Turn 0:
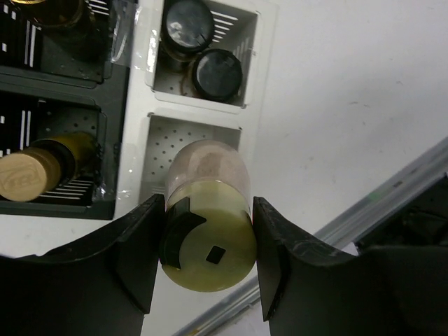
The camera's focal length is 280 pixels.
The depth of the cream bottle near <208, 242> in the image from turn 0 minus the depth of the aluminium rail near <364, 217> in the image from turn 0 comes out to -31.9 centimeters.
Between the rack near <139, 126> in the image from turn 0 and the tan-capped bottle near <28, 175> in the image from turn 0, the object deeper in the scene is the rack.
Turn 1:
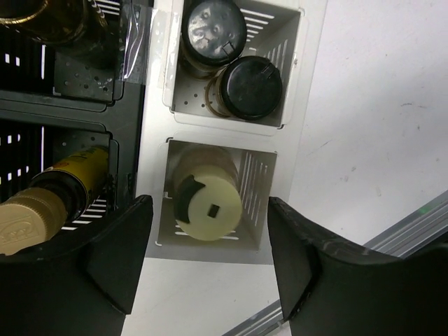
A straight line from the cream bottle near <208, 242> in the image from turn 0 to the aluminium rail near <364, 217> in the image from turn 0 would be 40.1 centimeters long.
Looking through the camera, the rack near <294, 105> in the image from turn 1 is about 18.4 centimeters away.
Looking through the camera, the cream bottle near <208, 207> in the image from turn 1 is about 18.2 centimeters away.
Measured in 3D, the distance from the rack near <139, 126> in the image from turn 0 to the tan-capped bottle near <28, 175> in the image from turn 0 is 8.1 centimeters.
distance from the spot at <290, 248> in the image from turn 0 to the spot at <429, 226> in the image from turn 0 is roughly 45.4 centimeters
